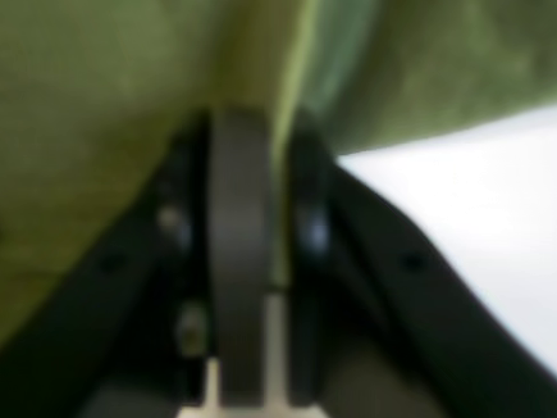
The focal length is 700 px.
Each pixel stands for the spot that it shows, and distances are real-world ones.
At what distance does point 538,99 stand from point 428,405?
74 millimetres

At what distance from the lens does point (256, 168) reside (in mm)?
94

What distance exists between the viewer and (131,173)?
130mm

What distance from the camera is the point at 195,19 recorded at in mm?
126

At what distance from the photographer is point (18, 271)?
0.134 metres

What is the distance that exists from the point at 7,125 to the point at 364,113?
0.066 meters

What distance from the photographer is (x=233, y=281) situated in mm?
90

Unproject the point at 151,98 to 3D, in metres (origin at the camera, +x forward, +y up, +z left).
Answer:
(0.127, 0.020, 0.023)

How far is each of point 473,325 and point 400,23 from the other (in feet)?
0.219

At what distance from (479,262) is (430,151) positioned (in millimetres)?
24

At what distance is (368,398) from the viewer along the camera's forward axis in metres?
0.086

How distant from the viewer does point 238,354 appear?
0.311 feet

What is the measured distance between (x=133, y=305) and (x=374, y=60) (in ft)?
0.226

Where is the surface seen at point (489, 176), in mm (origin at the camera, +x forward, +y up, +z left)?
(141, 7, -42)

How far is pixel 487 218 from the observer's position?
0.141 metres

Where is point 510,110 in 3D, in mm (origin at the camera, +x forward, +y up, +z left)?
(124, 17, -41)

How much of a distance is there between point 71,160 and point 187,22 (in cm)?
3.3

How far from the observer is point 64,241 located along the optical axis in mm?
133
